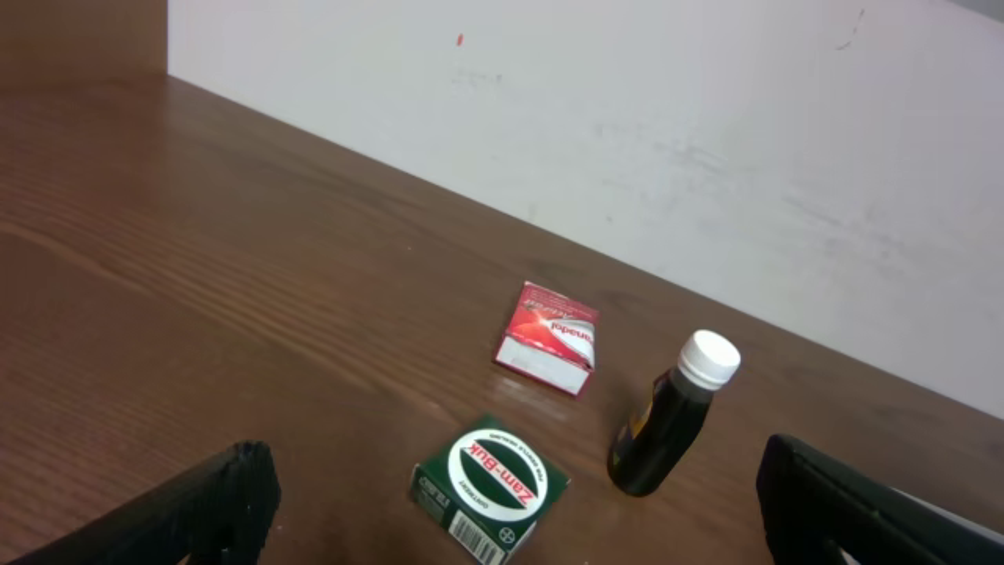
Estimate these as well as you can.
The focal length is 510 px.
> Width of the dark bottle at (653, 440) please. Round it.
About 3 cm
> Determine whether the white cap at (709, 355) is narrower than 1 cm. Yes or no?
No
> Give your best guess for how wide the red box at (549, 339) is. Round it.
About 7 cm
